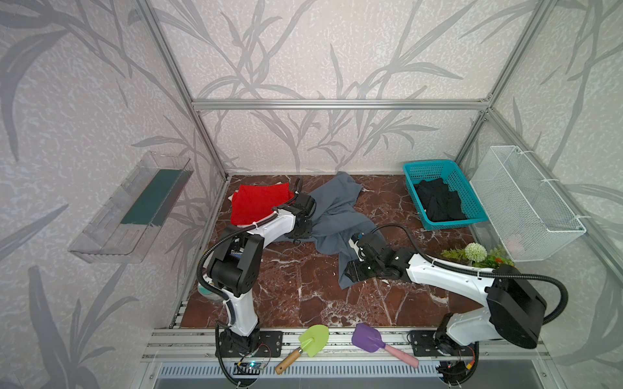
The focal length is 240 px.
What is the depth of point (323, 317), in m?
0.806
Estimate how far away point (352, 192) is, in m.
1.142
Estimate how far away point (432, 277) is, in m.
0.544
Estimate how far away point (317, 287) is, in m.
0.871
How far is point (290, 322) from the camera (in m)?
0.795
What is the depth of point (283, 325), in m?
0.789
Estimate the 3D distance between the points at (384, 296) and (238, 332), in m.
0.494
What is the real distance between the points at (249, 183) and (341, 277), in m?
0.662
